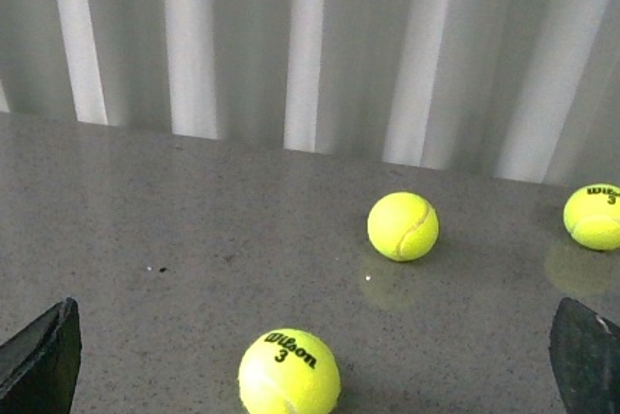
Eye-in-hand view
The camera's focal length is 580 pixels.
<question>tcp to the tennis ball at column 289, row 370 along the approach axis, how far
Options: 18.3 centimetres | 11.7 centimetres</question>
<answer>18.3 centimetres</answer>
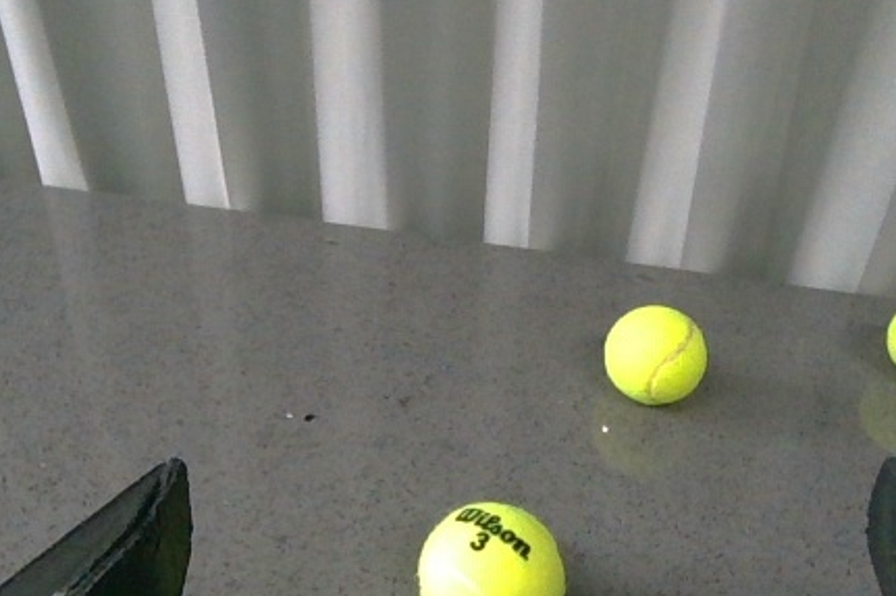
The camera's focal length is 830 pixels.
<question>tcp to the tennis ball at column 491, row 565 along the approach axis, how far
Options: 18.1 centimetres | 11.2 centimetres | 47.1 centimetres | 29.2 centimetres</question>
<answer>18.1 centimetres</answer>
